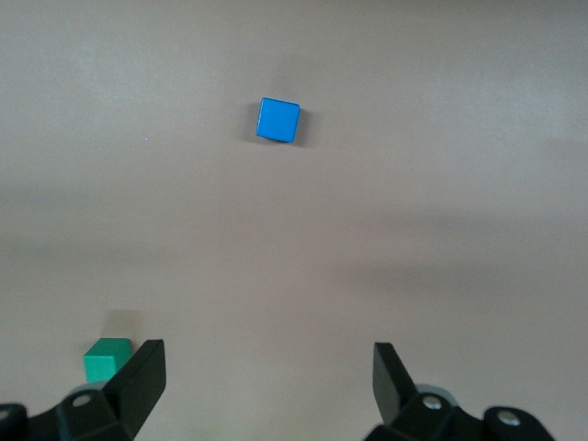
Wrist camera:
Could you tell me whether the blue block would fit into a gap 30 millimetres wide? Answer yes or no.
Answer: No.
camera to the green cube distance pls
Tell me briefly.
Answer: The camera depth at the green cube is 541 millimetres.
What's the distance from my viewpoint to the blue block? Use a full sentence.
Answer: The z-distance from the camera to the blue block is 456 millimetres.
